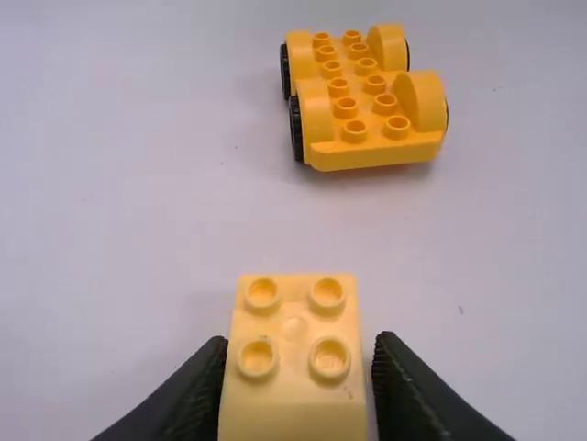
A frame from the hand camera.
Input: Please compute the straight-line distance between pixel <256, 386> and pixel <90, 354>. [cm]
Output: 5.7 cm
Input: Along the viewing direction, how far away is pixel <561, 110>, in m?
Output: 0.176 m
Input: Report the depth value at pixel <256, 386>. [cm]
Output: 8.0 cm
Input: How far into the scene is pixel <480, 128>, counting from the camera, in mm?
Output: 168 mm
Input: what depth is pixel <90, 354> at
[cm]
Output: 10.4 cm
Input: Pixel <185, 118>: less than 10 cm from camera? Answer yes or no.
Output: no
